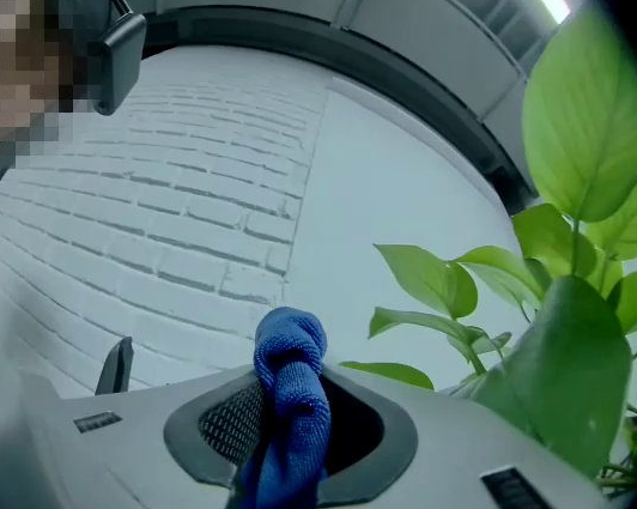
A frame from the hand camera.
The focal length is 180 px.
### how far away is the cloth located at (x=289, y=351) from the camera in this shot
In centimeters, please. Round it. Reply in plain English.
The estimated depth of the cloth located at (x=289, y=351) from the camera is 8 centimeters.

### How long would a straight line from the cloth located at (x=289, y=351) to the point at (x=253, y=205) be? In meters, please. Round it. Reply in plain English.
Measured point to point, the cloth located at (x=289, y=351) and the point at (x=253, y=205) are 0.37 meters apart.

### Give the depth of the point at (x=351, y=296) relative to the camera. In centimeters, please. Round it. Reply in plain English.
In camera coordinates, the point at (x=351, y=296) has a depth of 39 centimeters.

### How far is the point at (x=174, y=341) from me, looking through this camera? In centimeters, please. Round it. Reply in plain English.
The point at (x=174, y=341) lies at roughly 23 centimeters from the camera.

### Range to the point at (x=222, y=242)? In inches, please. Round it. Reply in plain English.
The point at (x=222, y=242) lies at roughly 13 inches from the camera.

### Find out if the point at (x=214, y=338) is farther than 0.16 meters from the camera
Yes

